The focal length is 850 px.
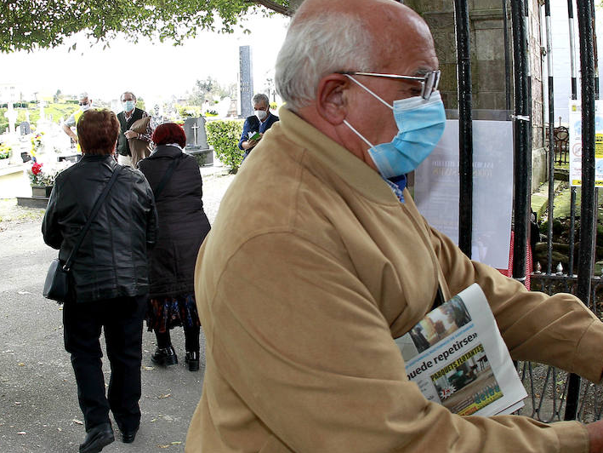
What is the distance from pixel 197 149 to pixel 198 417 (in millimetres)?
20095

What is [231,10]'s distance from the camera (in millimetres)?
16842

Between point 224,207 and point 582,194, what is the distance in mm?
1216

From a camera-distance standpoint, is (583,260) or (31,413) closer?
(583,260)

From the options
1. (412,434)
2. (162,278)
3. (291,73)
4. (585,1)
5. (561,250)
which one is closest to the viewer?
(412,434)

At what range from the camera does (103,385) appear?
214 inches

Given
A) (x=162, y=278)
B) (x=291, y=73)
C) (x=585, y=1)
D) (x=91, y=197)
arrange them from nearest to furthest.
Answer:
(x=291, y=73)
(x=585, y=1)
(x=91, y=197)
(x=162, y=278)

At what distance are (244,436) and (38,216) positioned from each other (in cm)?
1570

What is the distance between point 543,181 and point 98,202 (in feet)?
37.1

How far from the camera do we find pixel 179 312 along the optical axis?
21.9ft

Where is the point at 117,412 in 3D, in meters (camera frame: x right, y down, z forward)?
(-1.20, 1.21, 5.58)

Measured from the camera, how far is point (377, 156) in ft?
6.32

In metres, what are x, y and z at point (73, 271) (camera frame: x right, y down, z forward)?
(-1.39, 0.27, 5.19)

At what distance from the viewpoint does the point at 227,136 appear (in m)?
26.8

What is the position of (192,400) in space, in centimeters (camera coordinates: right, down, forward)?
(-80, 128, 632)

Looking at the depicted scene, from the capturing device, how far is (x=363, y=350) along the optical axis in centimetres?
162

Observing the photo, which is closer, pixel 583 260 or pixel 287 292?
pixel 287 292

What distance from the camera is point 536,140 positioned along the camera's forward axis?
49.9 ft

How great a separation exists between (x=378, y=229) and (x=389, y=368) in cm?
35

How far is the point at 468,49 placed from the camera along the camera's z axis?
246 centimetres

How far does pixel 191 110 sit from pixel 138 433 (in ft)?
117

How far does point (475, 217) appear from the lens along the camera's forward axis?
9.12 ft

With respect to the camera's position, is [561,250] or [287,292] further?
[561,250]
